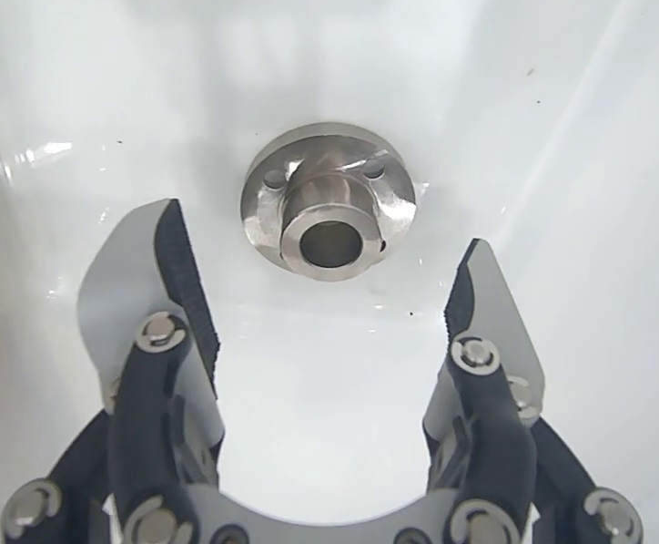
the point at [6, 168] distance from lens: 12.9 centimetres
the white bench at pixel [617, 31] depth estimate: 11.4 centimetres
distance from camera to the point at [492, 499]: 6.9 centimetres
d(the point at [275, 259], the white bench at pixel [617, 31]): 12.1 centimetres
